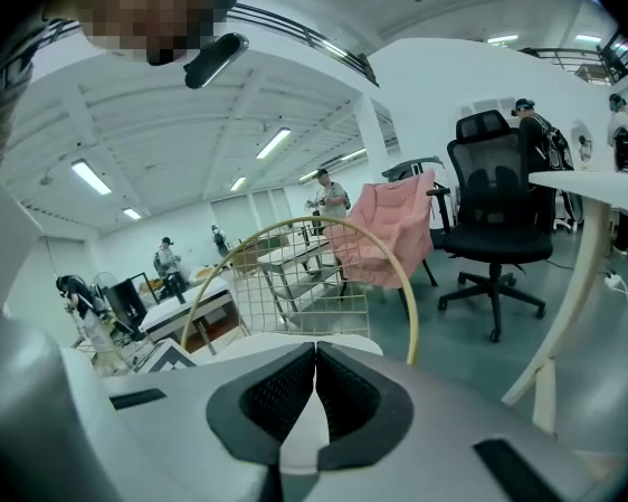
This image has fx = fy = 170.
Input: is the point at (x=408, y=122) closer than 1 meter to the camera
Answer yes or no.
Output: No
Input: Along the viewing direction, how far away is the point at (x=449, y=357)? Use metres.
Output: 0.57 meters
Input: how much farther is the point at (x=192, y=174) compared to the point at (x=175, y=172)
Use metres.
Output: 0.50 meters
Input: Along the viewing direction, how far away is the point at (x=241, y=189)? Use metres.
Output: 4.99 meters
Input: Depth of the point at (x=317, y=130) from the viewer? Use metres.
Output: 3.38 meters
Input: What depth would a depth sensor at the camera report for the point at (x=368, y=226)? Use metres.
Output: 1.32 meters
